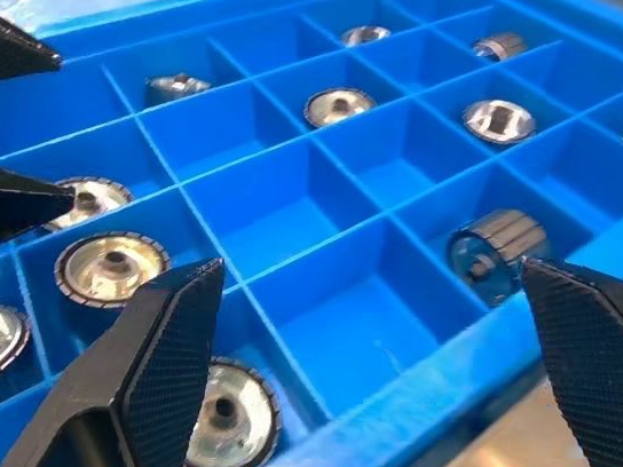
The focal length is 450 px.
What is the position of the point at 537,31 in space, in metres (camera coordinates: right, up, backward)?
(0.142, 0.127, -0.276)

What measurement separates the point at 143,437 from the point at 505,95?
0.804ft

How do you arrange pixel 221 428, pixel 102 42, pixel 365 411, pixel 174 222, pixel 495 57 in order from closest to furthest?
pixel 365 411
pixel 221 428
pixel 174 222
pixel 102 42
pixel 495 57

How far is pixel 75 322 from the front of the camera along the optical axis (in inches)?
5.97

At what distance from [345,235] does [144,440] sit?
0.358ft

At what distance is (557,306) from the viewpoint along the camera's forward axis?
88 mm

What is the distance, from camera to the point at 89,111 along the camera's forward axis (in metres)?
0.23

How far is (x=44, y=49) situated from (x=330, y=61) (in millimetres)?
145

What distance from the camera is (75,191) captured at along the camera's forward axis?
7.13 inches

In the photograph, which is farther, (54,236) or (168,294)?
(54,236)

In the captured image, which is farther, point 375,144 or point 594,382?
point 375,144

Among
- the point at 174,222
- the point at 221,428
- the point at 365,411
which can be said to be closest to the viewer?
the point at 365,411

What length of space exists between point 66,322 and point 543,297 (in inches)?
5.68

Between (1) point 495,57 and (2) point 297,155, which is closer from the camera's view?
(2) point 297,155

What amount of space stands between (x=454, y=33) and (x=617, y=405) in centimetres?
27.3

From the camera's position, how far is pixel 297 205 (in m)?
0.21

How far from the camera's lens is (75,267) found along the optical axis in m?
0.15

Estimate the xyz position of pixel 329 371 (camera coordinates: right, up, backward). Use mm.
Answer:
(7, -50, -167)

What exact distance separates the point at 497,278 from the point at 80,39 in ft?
0.70

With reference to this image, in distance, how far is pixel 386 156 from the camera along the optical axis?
0.23m

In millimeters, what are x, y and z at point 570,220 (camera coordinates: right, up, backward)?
(102, 5, -175)

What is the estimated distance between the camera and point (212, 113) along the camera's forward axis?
221mm

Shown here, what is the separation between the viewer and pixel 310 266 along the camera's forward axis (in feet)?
0.54
